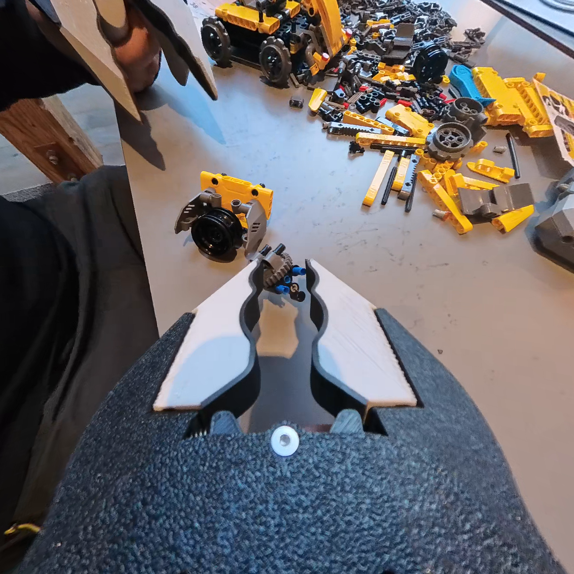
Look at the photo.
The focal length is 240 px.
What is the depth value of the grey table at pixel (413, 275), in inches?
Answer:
7.3 in
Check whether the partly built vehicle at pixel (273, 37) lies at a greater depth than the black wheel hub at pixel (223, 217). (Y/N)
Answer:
Y
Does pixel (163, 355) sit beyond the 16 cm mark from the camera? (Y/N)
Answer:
N
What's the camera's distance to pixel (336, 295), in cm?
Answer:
10.4 cm
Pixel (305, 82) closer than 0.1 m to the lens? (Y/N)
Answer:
N
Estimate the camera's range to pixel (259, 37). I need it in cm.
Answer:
27.7 cm
